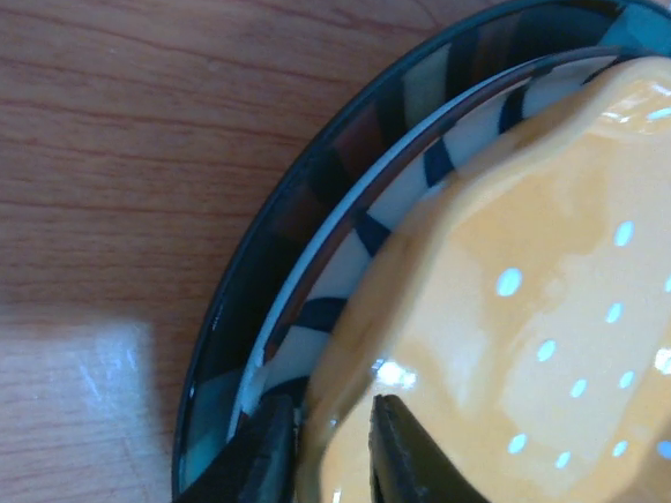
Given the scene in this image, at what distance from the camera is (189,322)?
0.112 meters

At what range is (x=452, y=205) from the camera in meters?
0.077

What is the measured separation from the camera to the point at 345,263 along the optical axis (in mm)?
85

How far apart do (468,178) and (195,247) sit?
64mm

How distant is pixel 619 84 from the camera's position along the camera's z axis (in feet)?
0.275

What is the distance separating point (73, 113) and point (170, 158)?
2.0 centimetres

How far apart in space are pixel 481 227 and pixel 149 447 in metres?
0.101

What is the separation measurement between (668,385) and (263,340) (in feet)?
0.550

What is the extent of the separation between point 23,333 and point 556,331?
133 mm

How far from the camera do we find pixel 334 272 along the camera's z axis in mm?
84

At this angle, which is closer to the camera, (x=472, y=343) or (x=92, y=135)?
(x=92, y=135)

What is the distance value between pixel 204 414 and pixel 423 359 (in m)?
0.050

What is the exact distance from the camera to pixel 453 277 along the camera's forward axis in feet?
0.332

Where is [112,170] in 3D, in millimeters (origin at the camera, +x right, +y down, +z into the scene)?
(-47, -17, 94)

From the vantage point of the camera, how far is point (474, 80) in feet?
0.305

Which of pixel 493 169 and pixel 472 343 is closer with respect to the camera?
pixel 493 169

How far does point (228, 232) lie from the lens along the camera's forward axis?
11.0 centimetres

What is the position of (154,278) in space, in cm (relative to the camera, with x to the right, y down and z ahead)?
(-4.2, 0.6, 10.5)

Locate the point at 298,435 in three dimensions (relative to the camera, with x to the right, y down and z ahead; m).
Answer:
(-0.007, 0.033, 0.080)

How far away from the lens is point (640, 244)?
13.1cm
